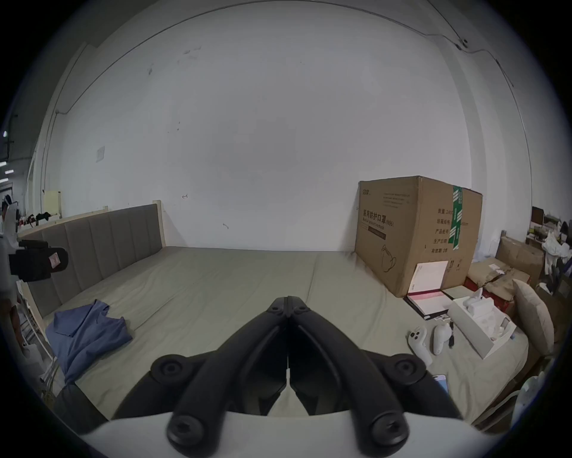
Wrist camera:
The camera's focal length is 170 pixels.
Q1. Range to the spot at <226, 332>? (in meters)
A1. 0.417 meters, roughly.

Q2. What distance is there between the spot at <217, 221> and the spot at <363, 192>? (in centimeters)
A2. About 100.8 centimeters apart.

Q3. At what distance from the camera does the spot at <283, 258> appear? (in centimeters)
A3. Maybe 101.1 centimeters.

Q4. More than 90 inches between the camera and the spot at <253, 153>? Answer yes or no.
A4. no

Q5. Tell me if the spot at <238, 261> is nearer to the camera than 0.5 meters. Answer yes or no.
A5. no

